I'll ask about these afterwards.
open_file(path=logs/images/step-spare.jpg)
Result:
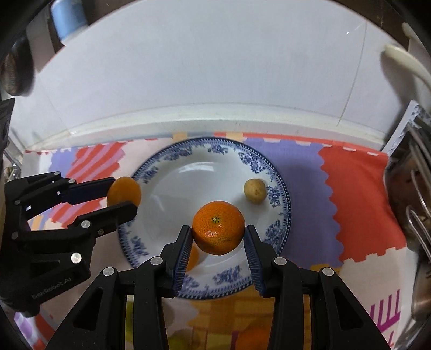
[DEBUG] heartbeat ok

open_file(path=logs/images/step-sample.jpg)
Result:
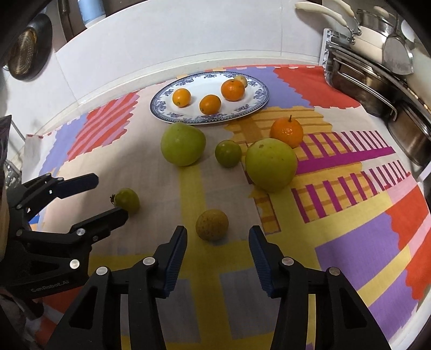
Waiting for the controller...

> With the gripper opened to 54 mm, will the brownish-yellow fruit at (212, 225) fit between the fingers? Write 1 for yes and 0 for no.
1
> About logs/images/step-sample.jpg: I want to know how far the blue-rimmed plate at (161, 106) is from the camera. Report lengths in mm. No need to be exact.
262 mm
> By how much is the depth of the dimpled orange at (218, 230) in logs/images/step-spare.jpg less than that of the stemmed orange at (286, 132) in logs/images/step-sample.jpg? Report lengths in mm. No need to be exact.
61 mm
